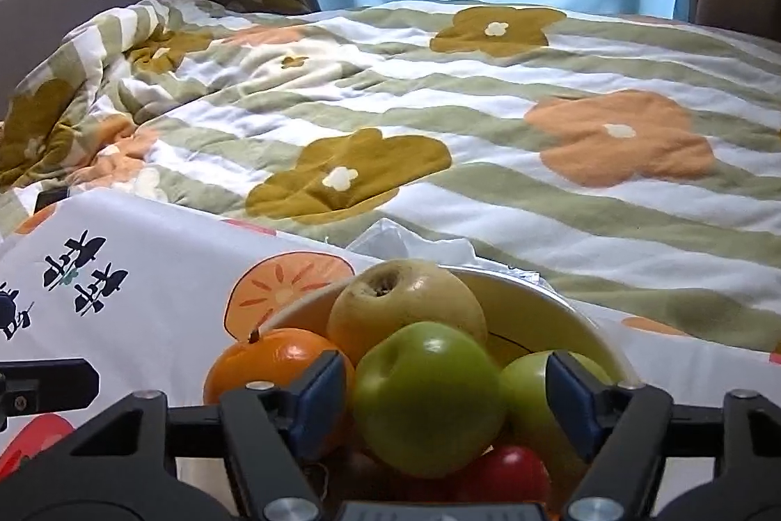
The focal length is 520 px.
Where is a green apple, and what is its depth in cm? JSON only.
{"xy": [428, 408], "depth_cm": 14.1}
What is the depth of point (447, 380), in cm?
14.3
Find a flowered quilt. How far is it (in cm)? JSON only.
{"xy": [687, 179], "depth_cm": 64.0}
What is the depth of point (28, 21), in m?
0.996
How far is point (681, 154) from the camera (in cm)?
67.5
